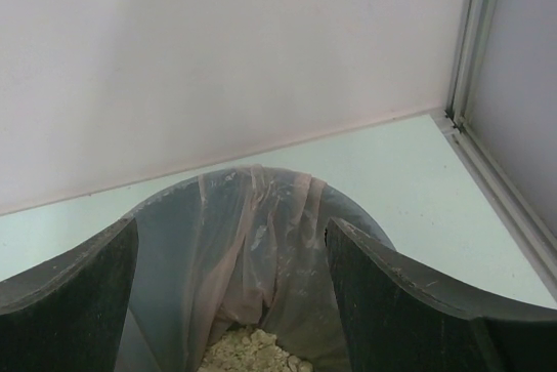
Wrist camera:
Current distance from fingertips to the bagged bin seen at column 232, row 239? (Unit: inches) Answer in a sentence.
The gap between the jaw tips and the bagged bin seen at column 232, row 239 is about 7.5 in.
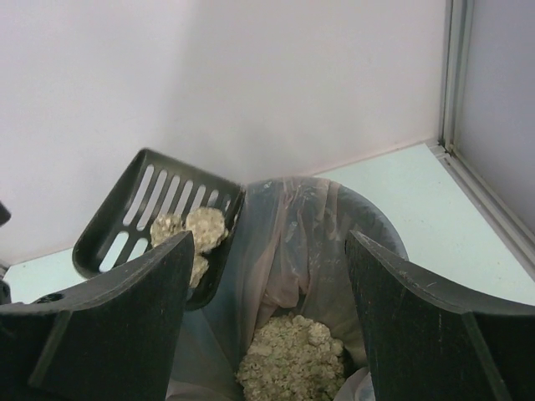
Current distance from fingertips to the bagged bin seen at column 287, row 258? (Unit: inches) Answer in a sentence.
The gap between the jaw tips and the bagged bin seen at column 287, row 258 is about 8.4 in.
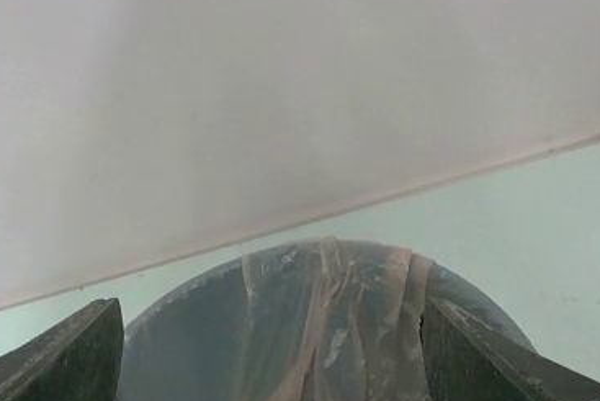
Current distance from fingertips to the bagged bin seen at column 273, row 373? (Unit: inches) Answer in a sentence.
The gap between the jaw tips and the bagged bin seen at column 273, row 373 is about 8.9 in.
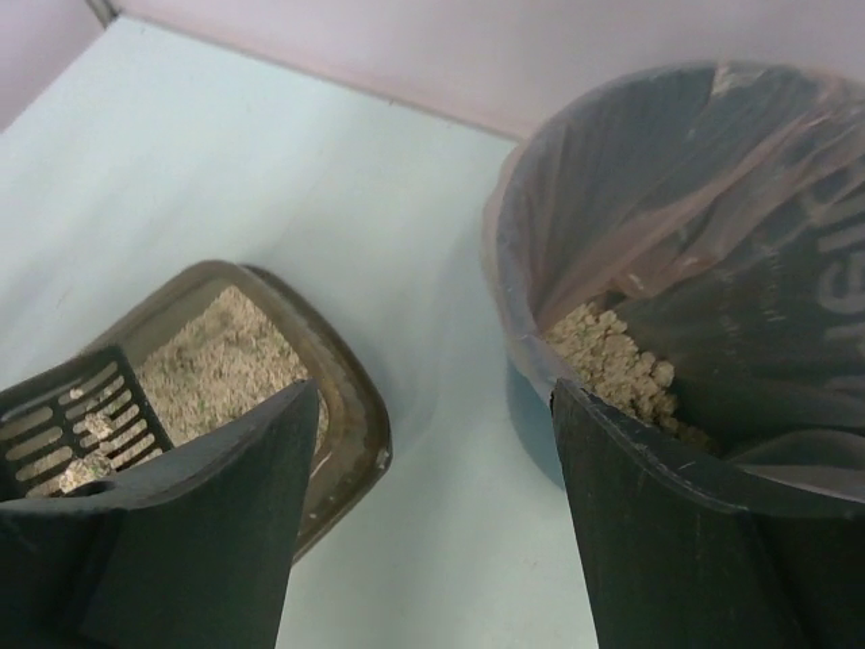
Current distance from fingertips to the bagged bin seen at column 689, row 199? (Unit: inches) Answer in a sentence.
The gap between the jaw tips and the bagged bin seen at column 689, row 199 is about 10.0 in.
